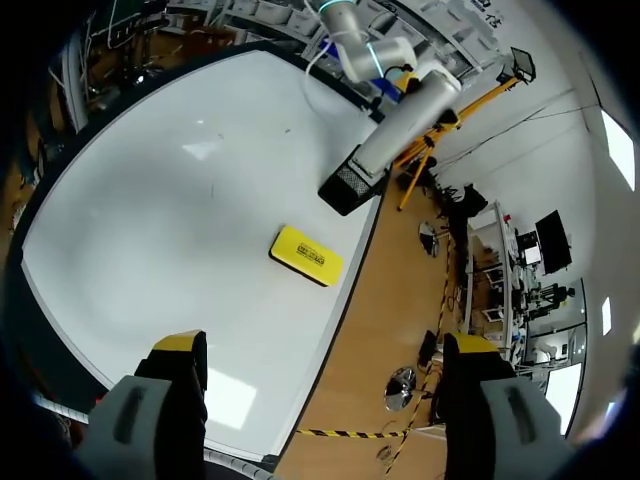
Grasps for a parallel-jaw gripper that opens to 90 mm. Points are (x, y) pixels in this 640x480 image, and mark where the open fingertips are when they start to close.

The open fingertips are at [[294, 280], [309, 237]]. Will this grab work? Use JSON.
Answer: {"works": true}

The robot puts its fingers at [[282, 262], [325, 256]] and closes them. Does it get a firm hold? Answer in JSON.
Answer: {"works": false, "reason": "too_narrow"}

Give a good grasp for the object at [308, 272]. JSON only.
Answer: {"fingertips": [[298, 285], [313, 237]]}

